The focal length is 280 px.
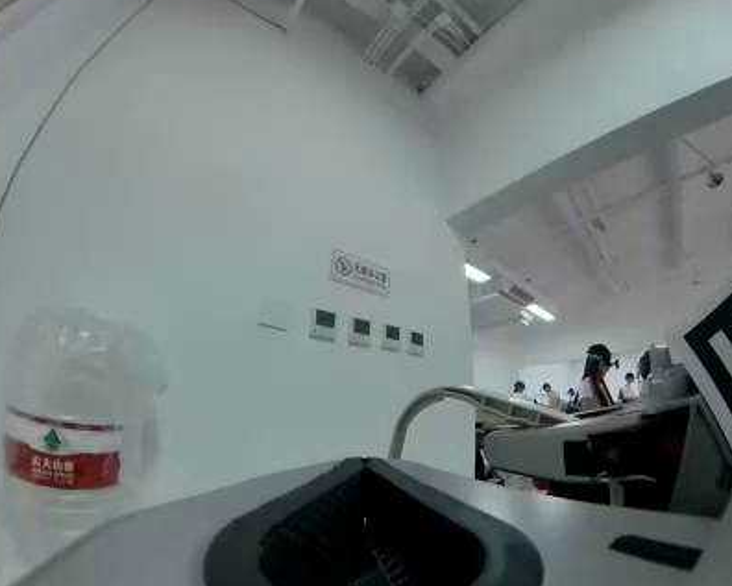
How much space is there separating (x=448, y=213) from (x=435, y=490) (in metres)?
1.590

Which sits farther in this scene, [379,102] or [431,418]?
[379,102]

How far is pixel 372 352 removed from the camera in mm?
924

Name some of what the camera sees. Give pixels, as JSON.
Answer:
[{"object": "curved handle", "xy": [407, 418]}]

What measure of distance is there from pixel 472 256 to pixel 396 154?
10.827 feet

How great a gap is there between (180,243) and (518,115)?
1.688 meters

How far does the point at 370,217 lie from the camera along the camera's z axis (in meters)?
1.134

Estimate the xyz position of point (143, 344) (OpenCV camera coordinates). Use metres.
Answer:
(-0.370, 0.078, 0.384)

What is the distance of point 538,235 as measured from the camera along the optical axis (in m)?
3.677

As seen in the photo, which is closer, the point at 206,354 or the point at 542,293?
the point at 206,354

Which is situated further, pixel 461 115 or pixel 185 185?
pixel 461 115

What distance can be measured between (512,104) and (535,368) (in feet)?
17.782

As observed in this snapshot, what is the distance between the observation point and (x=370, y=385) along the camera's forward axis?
2.884 feet

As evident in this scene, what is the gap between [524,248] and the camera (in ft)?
13.113

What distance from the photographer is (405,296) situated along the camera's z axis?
1.111 meters

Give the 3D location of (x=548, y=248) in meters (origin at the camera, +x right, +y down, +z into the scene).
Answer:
(2.796, -0.733, 3.901)

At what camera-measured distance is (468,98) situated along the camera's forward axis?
1654 millimetres

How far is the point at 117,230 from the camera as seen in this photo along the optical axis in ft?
1.857
